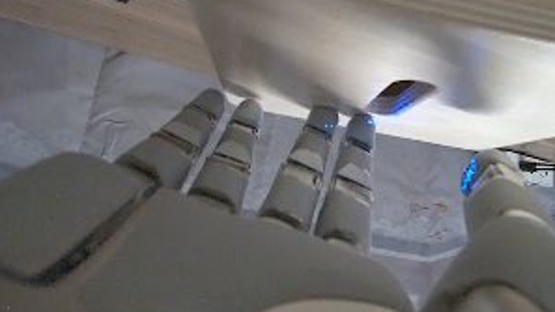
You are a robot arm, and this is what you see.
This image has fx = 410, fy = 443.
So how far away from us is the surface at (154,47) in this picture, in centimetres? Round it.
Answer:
42
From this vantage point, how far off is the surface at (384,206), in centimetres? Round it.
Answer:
73
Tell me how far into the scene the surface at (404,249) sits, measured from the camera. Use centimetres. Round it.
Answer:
74
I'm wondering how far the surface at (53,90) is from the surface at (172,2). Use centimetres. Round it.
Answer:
34
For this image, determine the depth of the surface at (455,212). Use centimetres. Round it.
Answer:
79
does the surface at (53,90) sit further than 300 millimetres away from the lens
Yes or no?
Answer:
yes
